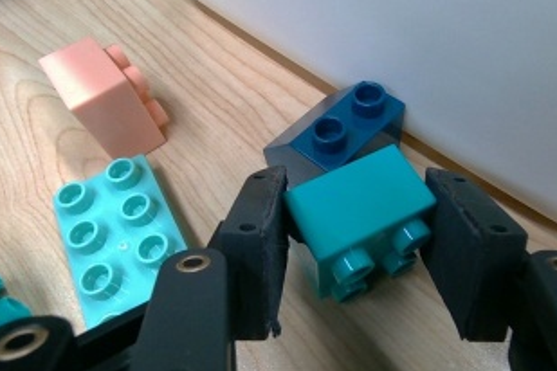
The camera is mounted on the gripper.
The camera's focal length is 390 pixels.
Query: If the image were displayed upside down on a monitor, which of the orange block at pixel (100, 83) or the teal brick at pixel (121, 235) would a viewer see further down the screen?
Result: the orange block
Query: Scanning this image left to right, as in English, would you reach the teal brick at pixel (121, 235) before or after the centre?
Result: before
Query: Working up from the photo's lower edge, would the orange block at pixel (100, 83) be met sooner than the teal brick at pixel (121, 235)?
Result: no
